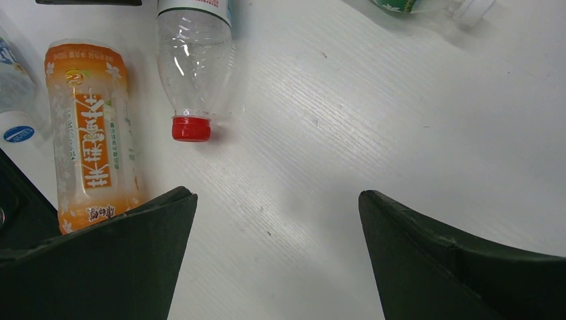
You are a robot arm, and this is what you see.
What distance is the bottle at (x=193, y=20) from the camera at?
0.226 meters
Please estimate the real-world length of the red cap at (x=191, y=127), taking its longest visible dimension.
0.031 meters
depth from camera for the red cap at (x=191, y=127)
0.240 meters
